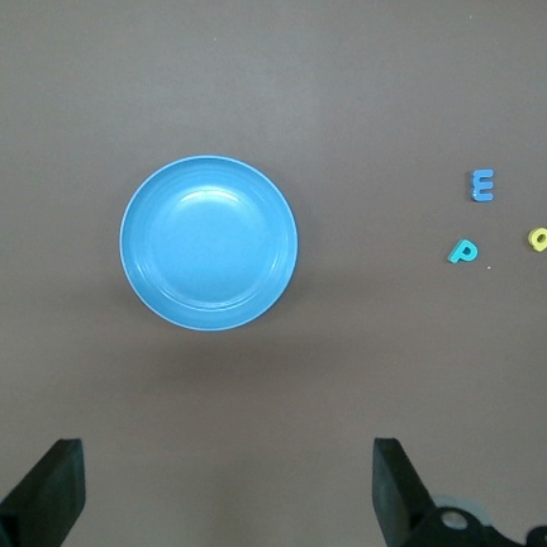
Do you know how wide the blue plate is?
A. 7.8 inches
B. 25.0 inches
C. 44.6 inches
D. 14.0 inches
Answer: A
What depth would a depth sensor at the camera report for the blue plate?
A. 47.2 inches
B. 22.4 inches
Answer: B
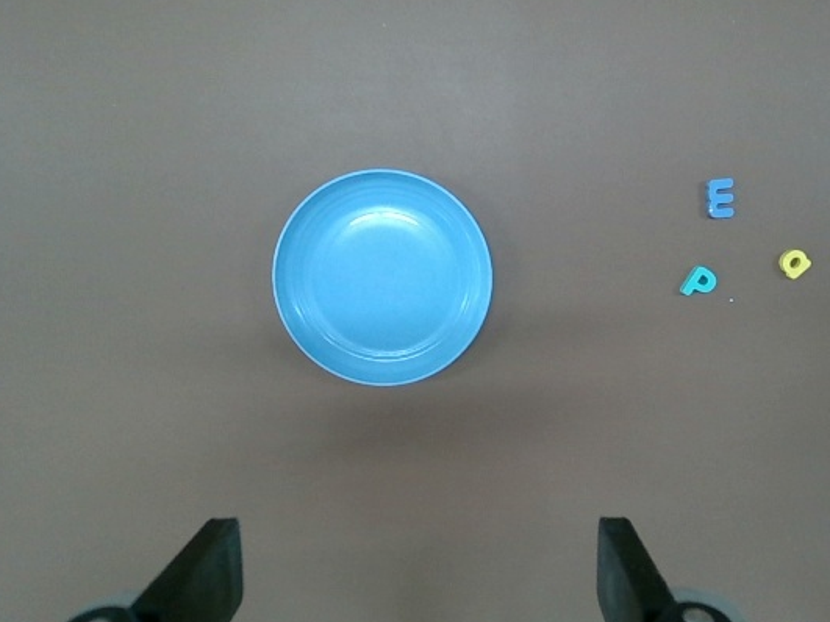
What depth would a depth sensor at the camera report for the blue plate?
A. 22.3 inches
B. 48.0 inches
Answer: A
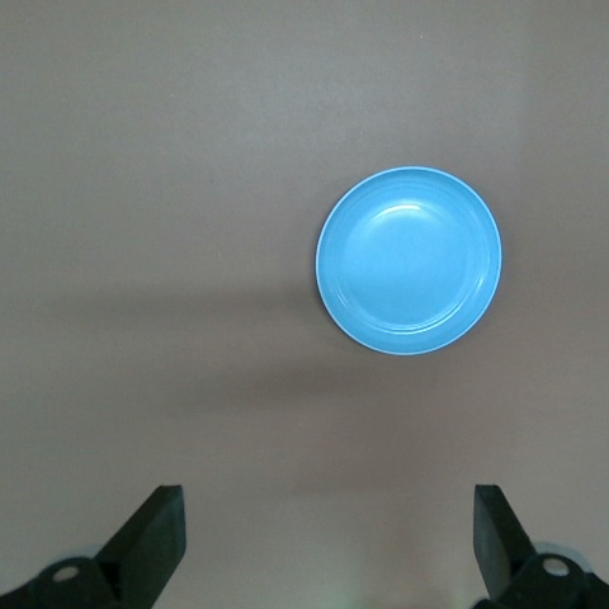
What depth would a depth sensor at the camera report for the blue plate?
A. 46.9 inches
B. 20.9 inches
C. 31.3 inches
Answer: B
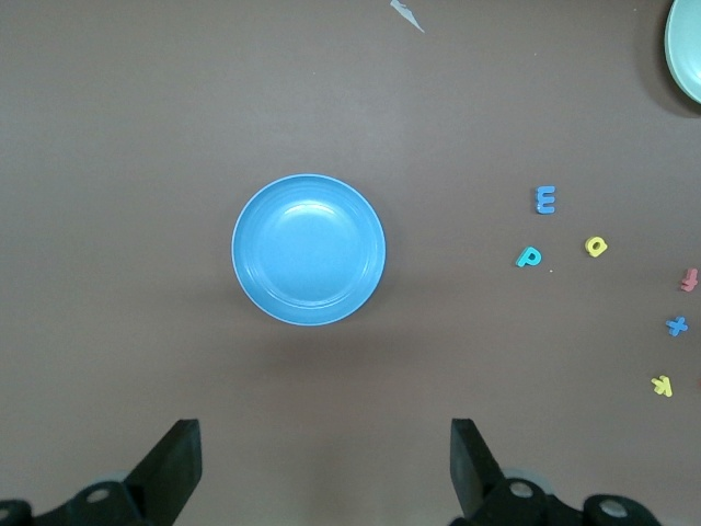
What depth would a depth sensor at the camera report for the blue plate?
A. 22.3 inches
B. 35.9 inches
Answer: A
